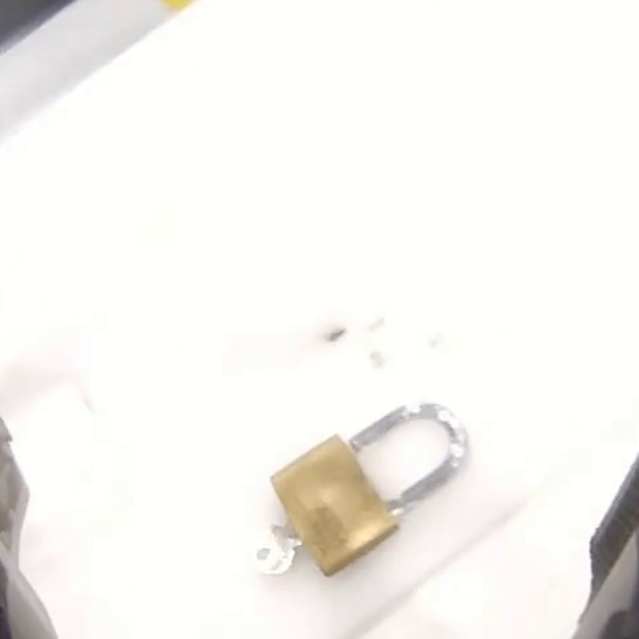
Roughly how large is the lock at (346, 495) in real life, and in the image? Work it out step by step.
Physical size ≈ 9.8 cm
Edge pixels: (256, 556), (458, 421)
Size in the image = sqrt((458 - 256)^2 + (556 - 421)^2) = 243 px
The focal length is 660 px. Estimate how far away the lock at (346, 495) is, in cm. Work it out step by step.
Distance from the camera = focal length * physical size / size in the image = 660 * 9.8 / 243 = 26.6 cm
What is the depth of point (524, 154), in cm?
32.2
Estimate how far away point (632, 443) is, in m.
0.243
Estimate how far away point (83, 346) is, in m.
0.343
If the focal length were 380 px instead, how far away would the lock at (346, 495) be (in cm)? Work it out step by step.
Distance from the camera = focal length * physical size / size in the image = 380 * 9.8 / 243 = 15.3 cm
